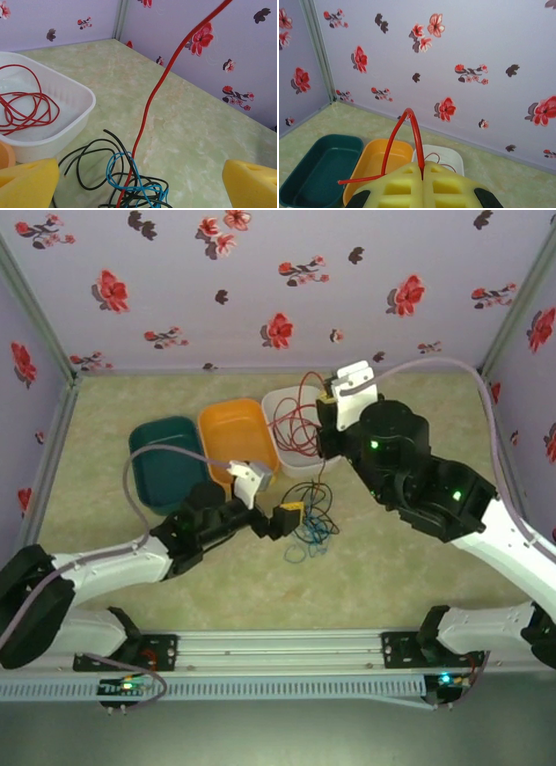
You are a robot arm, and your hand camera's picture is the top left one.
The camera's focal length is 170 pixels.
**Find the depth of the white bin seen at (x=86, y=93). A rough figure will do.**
0.33 m, roughly.

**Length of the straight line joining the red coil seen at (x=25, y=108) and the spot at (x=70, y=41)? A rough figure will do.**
About 0.39 m apart.

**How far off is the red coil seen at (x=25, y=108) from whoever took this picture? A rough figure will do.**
Maybe 0.33 m.

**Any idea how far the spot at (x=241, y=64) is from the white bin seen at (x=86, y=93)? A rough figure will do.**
I'd say 0.52 m.

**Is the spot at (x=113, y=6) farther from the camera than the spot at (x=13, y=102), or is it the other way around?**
It's the spot at (x=113, y=6).

